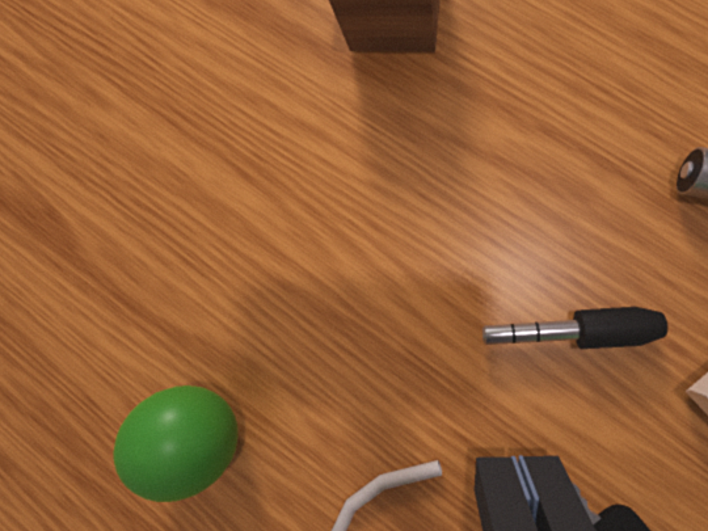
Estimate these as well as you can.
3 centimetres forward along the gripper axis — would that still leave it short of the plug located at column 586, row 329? no
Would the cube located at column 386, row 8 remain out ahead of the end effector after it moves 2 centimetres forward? yes
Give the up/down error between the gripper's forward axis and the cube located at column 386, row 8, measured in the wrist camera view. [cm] up: 13.5 centimetres
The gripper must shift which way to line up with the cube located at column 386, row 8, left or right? left
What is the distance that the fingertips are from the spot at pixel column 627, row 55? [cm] 14.1 centimetres
